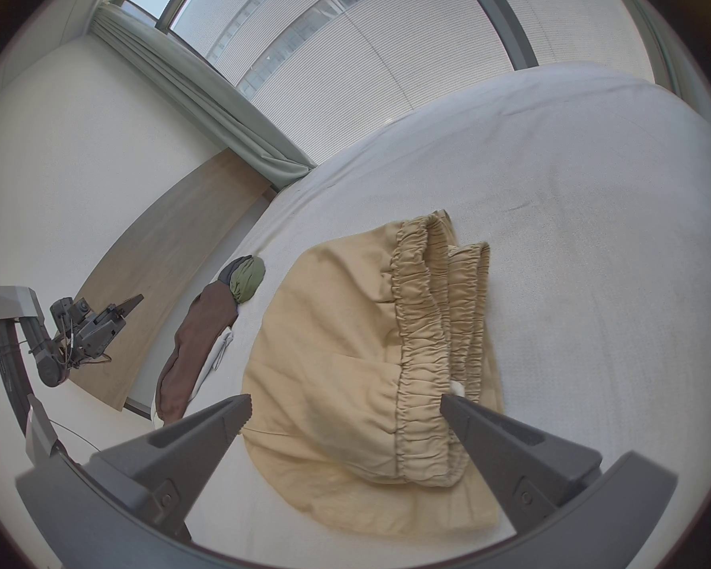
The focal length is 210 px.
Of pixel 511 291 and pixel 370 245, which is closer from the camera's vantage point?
pixel 511 291

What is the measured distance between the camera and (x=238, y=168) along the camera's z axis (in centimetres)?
107.1

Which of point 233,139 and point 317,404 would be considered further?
point 233,139

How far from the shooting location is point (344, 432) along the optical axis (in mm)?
109

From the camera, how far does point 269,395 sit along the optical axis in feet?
0.52

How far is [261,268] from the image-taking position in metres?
0.46

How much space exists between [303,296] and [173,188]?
113.3 cm

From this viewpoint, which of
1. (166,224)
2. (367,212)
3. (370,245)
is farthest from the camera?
(166,224)

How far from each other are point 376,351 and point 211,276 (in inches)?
40.59

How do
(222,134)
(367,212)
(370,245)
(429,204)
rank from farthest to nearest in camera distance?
(222,134) → (367,212) → (429,204) → (370,245)

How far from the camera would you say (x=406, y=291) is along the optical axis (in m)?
0.13

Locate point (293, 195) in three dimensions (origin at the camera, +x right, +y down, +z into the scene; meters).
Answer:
(-0.265, -0.388, 0.842)

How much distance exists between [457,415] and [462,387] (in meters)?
0.04

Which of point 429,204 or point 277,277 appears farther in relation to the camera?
point 277,277

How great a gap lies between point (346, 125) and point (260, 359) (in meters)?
1.26

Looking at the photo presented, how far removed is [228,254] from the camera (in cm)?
96.6

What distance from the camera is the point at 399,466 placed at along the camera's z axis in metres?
0.09

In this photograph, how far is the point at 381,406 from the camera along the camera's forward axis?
110 mm

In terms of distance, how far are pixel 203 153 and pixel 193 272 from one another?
2.491ft

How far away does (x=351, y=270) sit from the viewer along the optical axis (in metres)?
0.19

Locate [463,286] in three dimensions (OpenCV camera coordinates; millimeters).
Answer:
(72, 1, 131)

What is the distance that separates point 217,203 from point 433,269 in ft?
4.01

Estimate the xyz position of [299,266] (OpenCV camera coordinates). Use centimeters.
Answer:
(-7.3, -2.4, 26.3)
